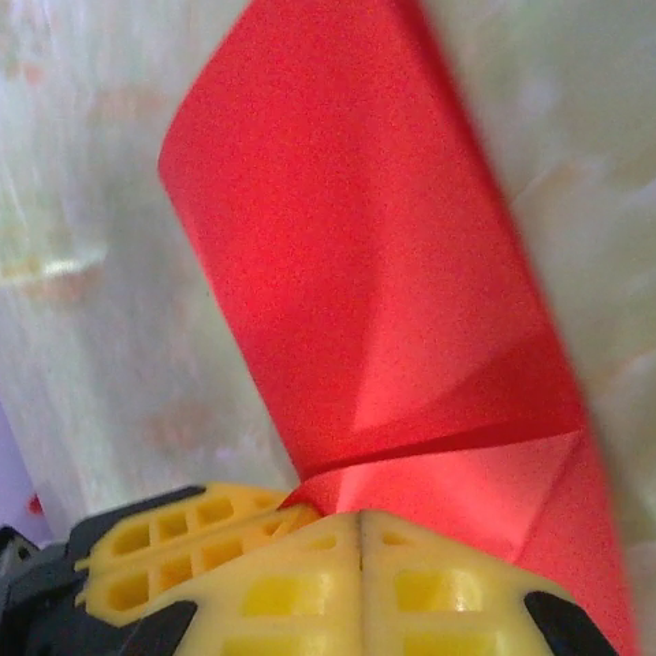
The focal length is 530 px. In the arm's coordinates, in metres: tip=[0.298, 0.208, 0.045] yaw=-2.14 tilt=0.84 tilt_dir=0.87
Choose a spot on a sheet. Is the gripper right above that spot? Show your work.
Sheet: pixel (346, 274)
Spot straight below the gripper: (468, 465)
Gap right in the image ≈ -0.035 m
Gap up in the image ≈ 0.036 m
Image right, in the arm's axes = (cos(yaw), sin(yaw)) = (cos(-2.14), sin(-2.14)) = (-0.539, -0.842)
Image up, in the arm's axes = (-sin(yaw), cos(yaw)) = (0.842, -0.539)
Move = gap right * image right + gap up * image up = -0.035 * (-0.539, -0.842) + 0.036 * (0.842, -0.539) = (0.049, 0.010) m
New position = tip + move = (0.298, 0.208) + (0.049, 0.010) = (0.347, 0.218) m
Length of the move = sqrt(0.049^2 + 0.010^2) = 0.050 m
Lined up (within 0.02 m)? 0.050 >= 0.02, so no
